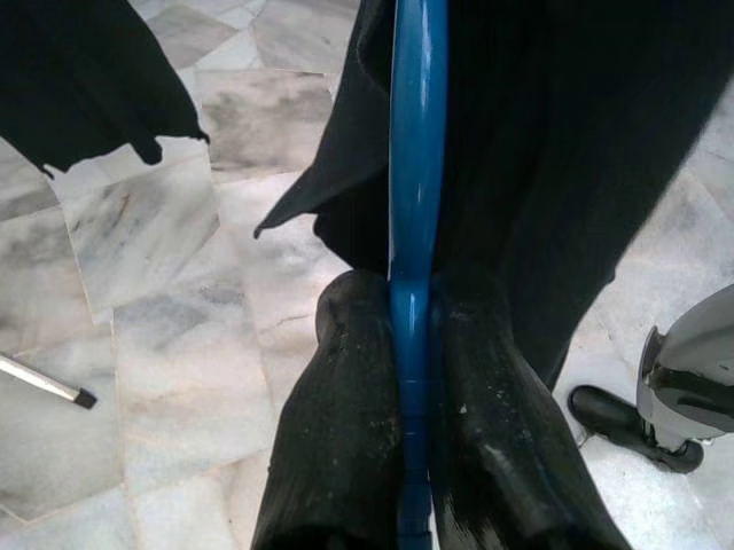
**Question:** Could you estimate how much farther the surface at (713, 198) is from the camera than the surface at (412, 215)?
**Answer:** 804 millimeters farther.

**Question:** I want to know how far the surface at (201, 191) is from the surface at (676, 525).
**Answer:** Approximately 1021 millimeters.

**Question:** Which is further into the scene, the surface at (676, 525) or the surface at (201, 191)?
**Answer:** The surface at (201, 191) is deeper.

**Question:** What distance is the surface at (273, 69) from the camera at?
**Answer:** About 1128 millimeters.

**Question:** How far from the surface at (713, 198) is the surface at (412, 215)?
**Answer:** Just about 1044 millimeters.

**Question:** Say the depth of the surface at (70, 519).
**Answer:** It's roughly 738 millimeters from the lens.

